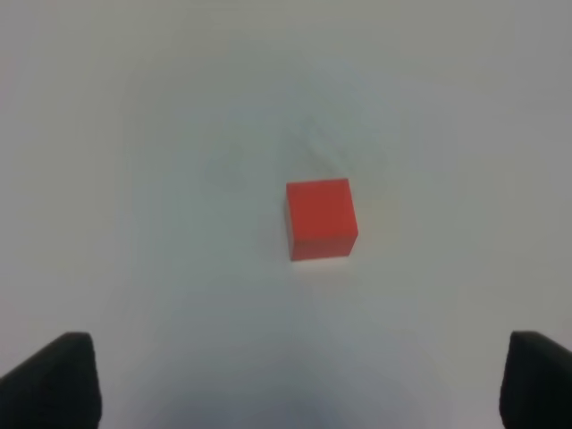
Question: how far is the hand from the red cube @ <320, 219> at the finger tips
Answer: ~20.8 centimetres

